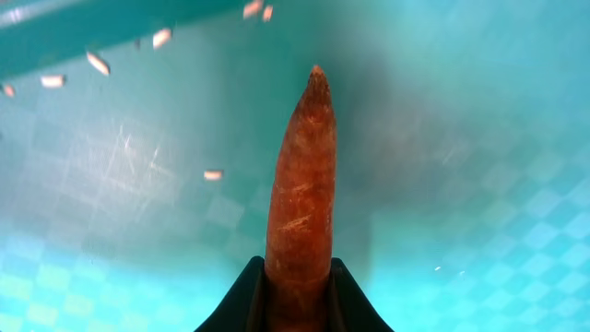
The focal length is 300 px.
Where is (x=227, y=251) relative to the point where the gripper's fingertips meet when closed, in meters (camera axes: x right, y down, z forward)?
(-0.028, 0.001, 0.029)

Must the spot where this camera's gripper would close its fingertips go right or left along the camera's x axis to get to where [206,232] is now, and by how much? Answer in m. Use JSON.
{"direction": "left", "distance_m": 0.035}

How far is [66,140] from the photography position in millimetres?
101

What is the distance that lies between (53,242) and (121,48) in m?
0.08

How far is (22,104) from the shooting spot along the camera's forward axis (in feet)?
0.31

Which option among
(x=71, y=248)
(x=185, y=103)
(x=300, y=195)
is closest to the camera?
(x=300, y=195)

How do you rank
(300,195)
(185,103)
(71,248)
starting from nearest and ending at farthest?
(300,195)
(185,103)
(71,248)

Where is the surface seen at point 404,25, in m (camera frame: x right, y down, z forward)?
(0.034, -0.044, 0.093)

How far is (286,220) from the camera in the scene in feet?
0.25

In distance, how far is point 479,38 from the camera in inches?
3.81

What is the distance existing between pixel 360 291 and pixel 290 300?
0.02m

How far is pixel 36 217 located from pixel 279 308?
0.10 meters

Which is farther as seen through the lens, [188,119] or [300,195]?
[188,119]

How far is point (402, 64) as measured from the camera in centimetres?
9.8

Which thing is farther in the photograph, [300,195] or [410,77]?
[410,77]

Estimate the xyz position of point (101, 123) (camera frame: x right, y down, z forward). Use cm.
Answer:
(-6.5, -1.5, 9.9)

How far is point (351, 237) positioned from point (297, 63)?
73 mm

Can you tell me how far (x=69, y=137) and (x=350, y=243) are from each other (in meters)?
0.11

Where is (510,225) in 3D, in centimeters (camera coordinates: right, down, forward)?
(9.4, 2.6, 13.0)

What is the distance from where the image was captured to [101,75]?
93 mm

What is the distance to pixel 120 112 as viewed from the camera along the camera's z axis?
98 mm

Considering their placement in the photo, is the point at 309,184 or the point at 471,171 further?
the point at 471,171

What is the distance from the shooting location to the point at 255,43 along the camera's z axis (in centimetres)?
9.2

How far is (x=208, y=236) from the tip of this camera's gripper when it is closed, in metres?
0.04

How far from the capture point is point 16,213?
0.11 metres

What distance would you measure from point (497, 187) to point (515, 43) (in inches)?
2.17

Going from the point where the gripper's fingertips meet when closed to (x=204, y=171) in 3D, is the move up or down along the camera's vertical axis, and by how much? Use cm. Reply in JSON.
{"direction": "up", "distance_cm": 3.2}
